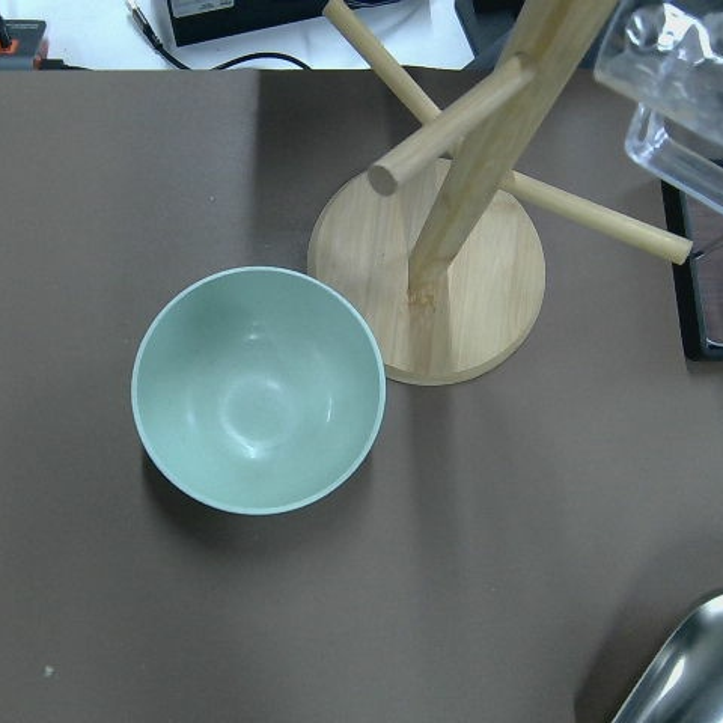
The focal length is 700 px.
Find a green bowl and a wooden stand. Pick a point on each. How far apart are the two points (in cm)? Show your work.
Green bowl: at (259, 380), depth ≈ 41.8 cm
Wooden stand: at (424, 241), depth ≈ 38.9 cm
Offset across the image ≈ 12.2 cm
Depth offset = 41.8 - 38.9 = 2.9 cm
Distance = √(offset across the image² + depth offset²) = √(12.2² + 2.9²) = 12.5 cm
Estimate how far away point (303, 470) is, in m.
0.39
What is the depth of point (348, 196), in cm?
44.8
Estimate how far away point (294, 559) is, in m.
0.40
